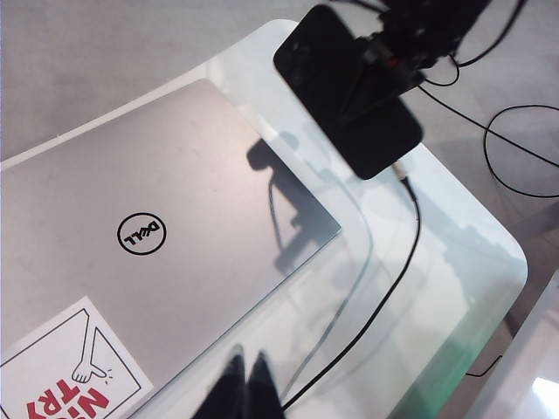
From end to end, how long is the black phone? -> 16.8 centimetres.
If you stretched a string from the red-and-white sticker seen at x=71, y=370 straight to the black phone seen at x=319, y=60, how long would it be? -> 34.5 centimetres.
From this vantage point, how far off is the black phone? -> 39.7 centimetres.
